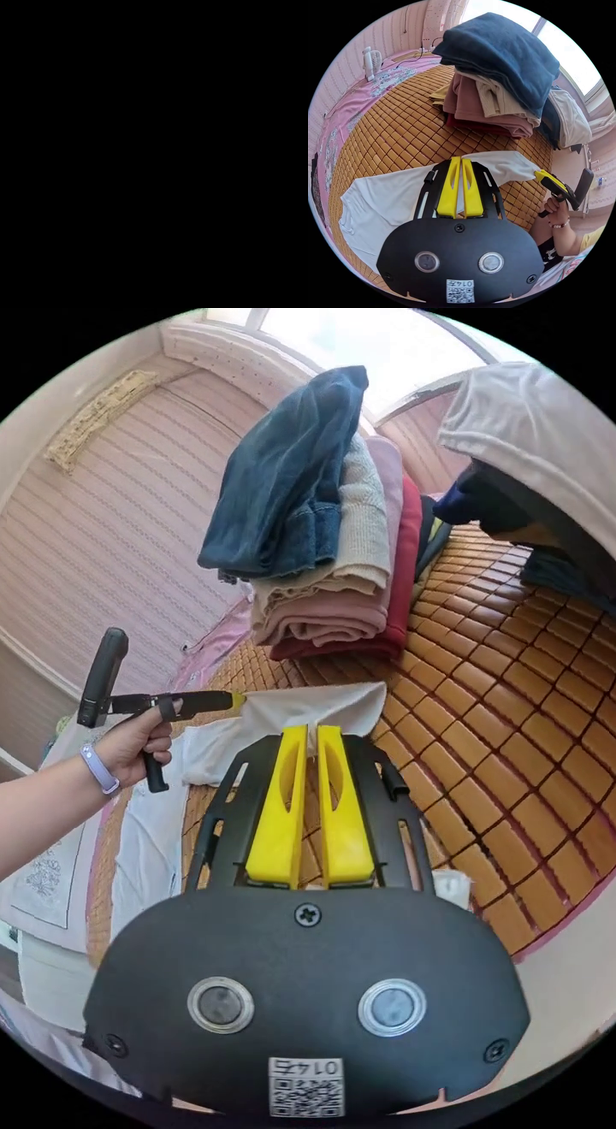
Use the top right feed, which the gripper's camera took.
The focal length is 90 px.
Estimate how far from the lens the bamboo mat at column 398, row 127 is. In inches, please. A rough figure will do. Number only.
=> 10
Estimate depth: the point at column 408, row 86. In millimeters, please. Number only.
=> 323
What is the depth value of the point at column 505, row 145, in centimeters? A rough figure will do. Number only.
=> 31
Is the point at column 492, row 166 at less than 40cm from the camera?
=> yes
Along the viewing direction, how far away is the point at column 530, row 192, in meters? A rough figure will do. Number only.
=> 0.29
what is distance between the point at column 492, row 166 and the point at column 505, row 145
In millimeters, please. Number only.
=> 105
